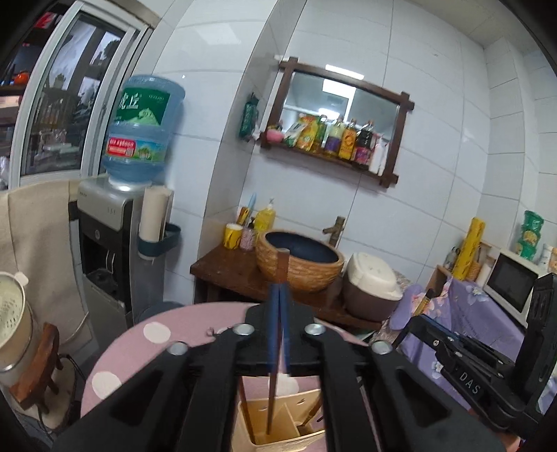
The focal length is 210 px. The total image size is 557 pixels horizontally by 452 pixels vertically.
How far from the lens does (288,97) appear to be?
99.5cm

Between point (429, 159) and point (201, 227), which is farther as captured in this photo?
point (429, 159)

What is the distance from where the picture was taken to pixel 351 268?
779 mm

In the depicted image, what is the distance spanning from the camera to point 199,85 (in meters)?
0.660

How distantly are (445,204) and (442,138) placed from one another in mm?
400

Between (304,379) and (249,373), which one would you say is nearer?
(249,373)

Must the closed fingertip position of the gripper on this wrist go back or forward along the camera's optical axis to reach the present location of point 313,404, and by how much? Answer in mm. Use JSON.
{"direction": "forward", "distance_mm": 121}

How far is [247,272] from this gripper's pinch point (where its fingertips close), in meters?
0.753

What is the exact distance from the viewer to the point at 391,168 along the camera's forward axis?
96.4 cm

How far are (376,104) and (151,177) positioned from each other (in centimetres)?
114.9

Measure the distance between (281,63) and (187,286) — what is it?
1.257m

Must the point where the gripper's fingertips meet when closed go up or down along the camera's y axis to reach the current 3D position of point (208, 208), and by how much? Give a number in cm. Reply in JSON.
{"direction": "up", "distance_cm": 13.2}

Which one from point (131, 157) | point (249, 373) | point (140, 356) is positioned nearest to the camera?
point (249, 373)

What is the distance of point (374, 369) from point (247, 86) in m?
0.924

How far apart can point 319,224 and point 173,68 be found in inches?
42.65

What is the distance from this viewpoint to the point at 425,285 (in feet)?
3.679

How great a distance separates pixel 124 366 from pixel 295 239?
0.899 meters

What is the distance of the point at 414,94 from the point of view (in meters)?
0.857

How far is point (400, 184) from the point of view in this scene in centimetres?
101.1

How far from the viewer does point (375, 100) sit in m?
0.920

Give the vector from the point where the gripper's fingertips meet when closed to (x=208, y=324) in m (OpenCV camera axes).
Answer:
(-0.189, 0.209, 0.381)

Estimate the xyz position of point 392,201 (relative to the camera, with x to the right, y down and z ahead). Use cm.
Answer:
(62.1, -17.4, 104.0)

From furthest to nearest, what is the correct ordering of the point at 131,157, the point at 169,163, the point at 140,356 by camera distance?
the point at 169,163
the point at 131,157
the point at 140,356

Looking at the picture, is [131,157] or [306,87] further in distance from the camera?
[306,87]

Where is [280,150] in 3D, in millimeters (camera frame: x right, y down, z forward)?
(8, -440, 1071)

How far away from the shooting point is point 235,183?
1.005 metres

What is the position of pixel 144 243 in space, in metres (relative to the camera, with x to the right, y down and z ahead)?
(-0.442, 0.034, 0.602)
